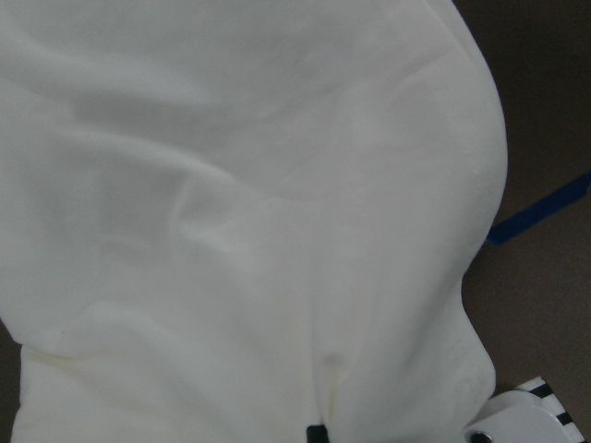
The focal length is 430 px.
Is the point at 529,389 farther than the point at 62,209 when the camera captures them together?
No

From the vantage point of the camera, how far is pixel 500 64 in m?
0.213

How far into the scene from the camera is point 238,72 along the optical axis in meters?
0.238

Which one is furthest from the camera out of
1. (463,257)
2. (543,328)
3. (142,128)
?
(142,128)

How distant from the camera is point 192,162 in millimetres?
246

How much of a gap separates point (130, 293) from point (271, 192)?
0.107 meters

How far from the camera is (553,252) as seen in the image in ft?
0.730

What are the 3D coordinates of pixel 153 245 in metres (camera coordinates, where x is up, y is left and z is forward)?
(-0.015, 0.085, 0.255)

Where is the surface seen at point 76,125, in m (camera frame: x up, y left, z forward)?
(0.057, 0.134, 0.259)

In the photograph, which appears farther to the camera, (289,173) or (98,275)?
(98,275)

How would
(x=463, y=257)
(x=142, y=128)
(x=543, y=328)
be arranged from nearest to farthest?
(x=463, y=257) < (x=543, y=328) < (x=142, y=128)

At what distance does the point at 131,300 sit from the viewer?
259mm

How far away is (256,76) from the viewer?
0.774ft

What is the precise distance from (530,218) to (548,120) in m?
0.050

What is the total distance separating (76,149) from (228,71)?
0.349ft

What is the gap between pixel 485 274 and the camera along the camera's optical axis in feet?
0.756

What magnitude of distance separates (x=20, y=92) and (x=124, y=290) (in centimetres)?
14.0

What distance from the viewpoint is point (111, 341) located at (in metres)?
0.261

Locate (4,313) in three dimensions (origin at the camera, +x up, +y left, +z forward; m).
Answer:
(-0.061, 0.191, 0.277)

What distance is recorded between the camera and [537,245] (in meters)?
0.224

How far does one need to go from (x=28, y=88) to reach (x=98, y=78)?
2.02 inches

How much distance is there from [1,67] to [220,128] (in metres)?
0.149
